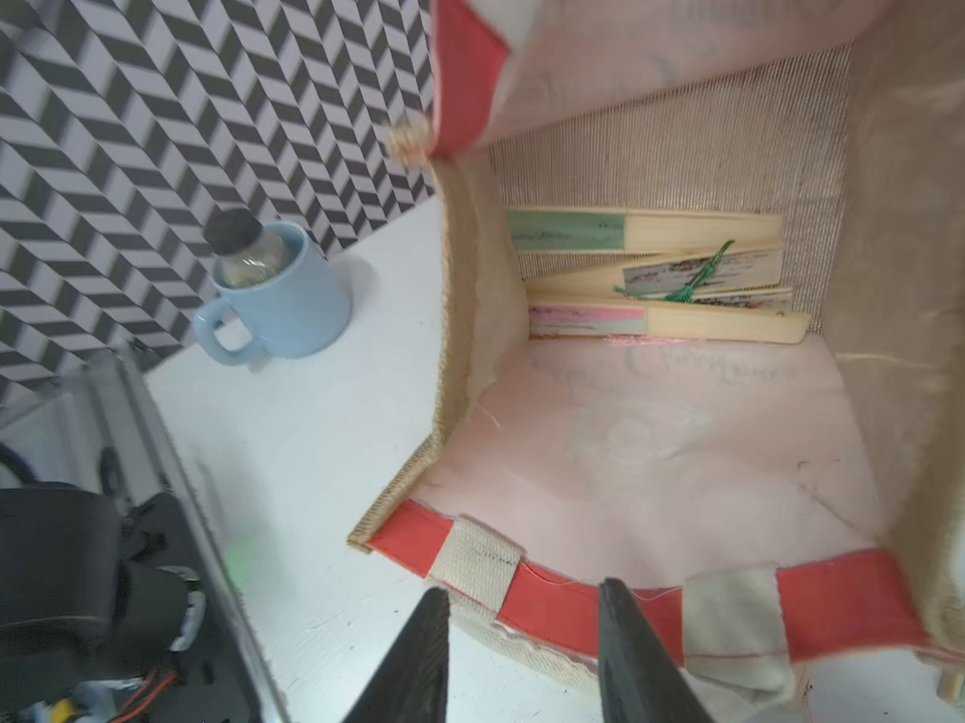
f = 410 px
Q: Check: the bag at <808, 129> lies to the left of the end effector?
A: No.
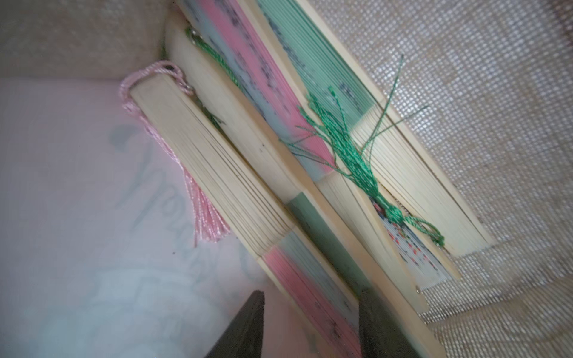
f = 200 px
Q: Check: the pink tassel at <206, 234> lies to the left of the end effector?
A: Yes.
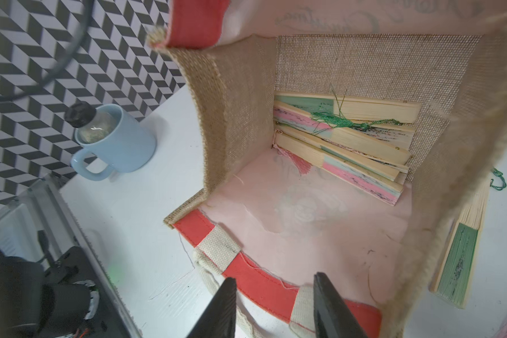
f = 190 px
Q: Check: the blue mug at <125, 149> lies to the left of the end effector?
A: Yes.
